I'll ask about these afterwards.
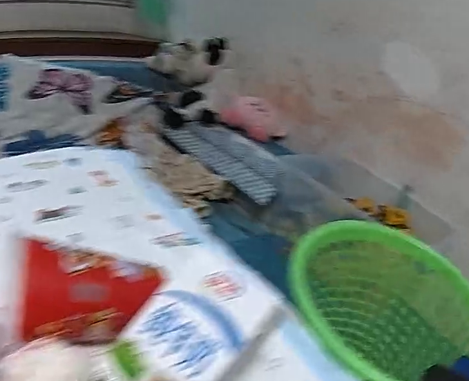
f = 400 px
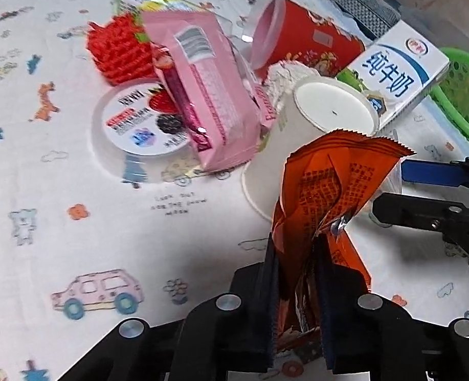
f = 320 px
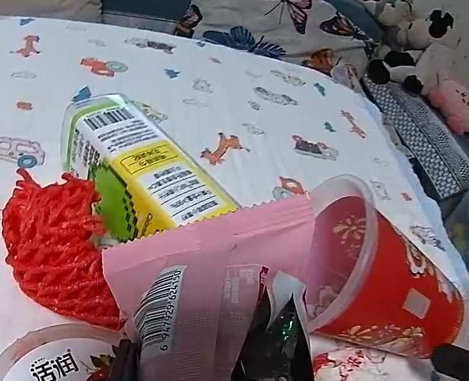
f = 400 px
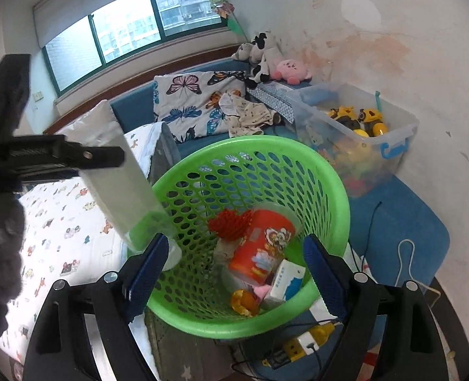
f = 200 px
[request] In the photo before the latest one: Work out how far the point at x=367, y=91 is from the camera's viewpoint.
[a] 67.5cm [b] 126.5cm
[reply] [b]
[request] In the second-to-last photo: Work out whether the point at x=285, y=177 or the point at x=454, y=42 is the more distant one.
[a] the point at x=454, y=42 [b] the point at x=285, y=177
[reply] [a]
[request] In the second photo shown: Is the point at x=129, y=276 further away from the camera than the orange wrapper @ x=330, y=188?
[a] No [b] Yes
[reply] [b]
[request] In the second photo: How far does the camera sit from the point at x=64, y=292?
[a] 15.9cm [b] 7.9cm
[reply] [a]
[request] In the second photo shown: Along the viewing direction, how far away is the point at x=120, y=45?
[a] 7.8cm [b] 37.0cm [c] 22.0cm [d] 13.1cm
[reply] [c]
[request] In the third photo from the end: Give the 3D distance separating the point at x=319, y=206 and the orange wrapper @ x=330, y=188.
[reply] 0.8cm
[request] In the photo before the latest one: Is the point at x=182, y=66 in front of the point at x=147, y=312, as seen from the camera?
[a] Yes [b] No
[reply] [b]
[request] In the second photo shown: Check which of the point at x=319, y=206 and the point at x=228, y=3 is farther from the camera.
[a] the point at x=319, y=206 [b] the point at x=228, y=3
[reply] [b]
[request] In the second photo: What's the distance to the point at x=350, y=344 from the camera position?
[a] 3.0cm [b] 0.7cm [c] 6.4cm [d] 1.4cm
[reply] [c]
